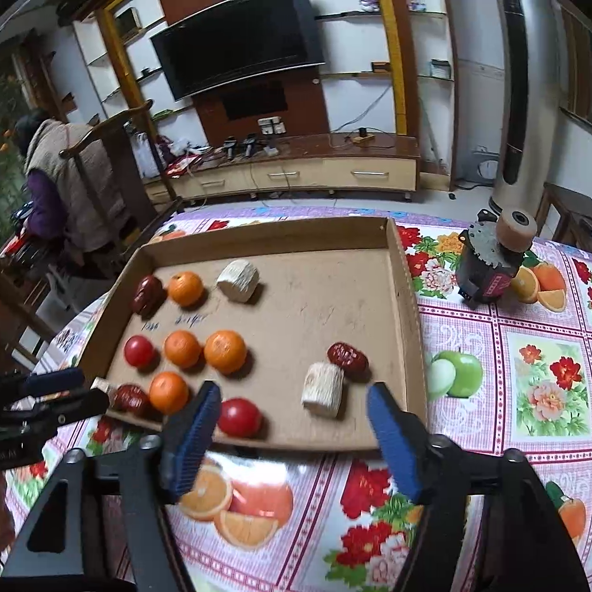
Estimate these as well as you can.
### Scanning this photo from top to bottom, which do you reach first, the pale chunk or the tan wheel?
the tan wheel

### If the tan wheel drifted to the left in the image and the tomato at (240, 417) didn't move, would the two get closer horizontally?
yes

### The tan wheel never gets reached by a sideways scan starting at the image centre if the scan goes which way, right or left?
left

